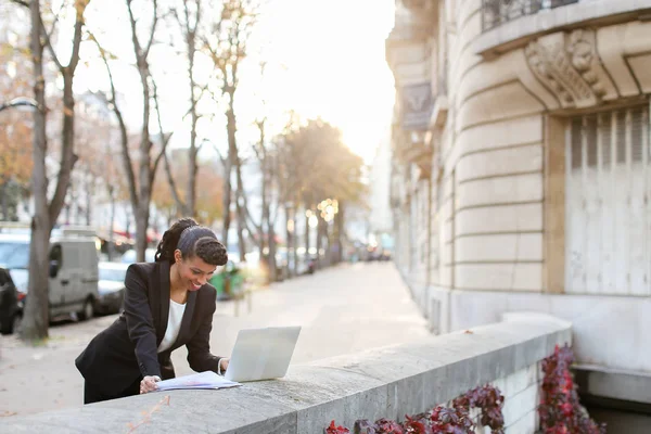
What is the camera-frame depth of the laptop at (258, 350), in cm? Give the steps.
Edge pixels: (225, 377), (300, 326)
Real size across the view ≈ 46.1 cm
Size in the image = sqrt((300 - 225)^2 + (377 - 326)^2) = 91 px
Focal length ≈ 790 px
Depth = focal length * real size / size in the image = 790 * 46.1 / 91 = 400.2 cm
